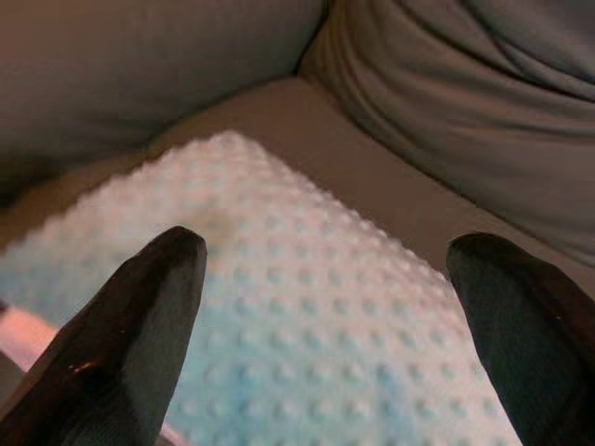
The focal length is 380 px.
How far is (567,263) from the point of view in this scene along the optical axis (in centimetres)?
44.7

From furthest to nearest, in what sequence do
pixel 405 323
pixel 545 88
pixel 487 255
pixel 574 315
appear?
pixel 545 88
pixel 405 323
pixel 487 255
pixel 574 315

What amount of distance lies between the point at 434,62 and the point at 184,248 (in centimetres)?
40.6

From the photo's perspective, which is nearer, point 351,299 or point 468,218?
point 351,299

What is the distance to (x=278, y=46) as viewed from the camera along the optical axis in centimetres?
51.0

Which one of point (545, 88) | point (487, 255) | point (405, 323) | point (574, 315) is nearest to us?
point (574, 315)

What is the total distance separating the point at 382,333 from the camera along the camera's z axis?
187 mm

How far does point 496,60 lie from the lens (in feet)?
1.255

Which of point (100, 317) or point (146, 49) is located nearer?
point (100, 317)

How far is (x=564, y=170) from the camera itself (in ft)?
1.325

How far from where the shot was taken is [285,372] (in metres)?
0.171

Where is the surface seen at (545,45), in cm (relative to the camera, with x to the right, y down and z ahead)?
(23.7, -16.7, 35.9)

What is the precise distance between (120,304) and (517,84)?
436 mm

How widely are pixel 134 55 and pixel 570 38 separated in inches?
16.35

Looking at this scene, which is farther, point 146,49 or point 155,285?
point 146,49

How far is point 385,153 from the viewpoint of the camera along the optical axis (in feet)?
1.584

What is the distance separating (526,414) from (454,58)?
1.332 ft

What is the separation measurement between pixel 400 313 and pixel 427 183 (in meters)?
0.308

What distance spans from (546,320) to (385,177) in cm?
40.2

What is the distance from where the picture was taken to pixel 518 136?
0.405 metres

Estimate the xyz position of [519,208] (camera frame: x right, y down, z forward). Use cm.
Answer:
(26.0, -1.4, 44.0)

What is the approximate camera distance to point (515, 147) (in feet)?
1.348

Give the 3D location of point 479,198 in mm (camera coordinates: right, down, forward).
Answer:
(220, -26, 455)
